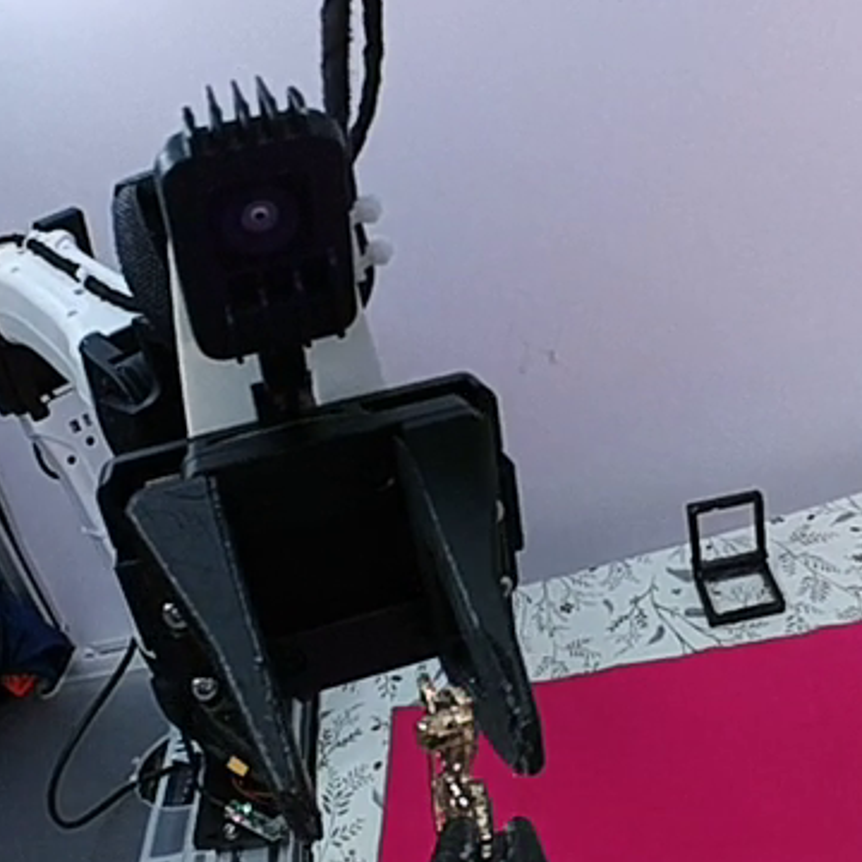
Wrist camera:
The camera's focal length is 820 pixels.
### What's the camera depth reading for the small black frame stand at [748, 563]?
The small black frame stand at [748, 563] sits about 71.5 centimeters away.

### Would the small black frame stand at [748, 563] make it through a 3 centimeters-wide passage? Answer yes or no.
No

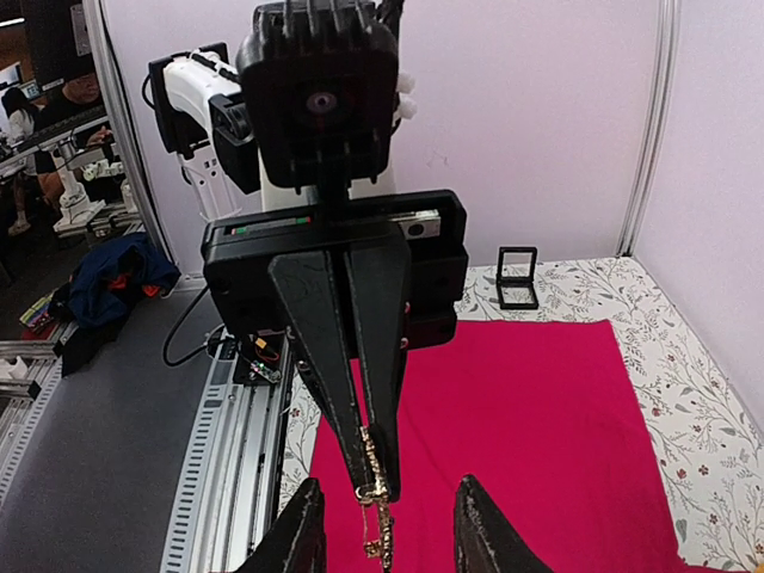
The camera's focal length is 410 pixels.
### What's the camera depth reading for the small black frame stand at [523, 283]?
The small black frame stand at [523, 283] sits about 72.5 centimeters away.

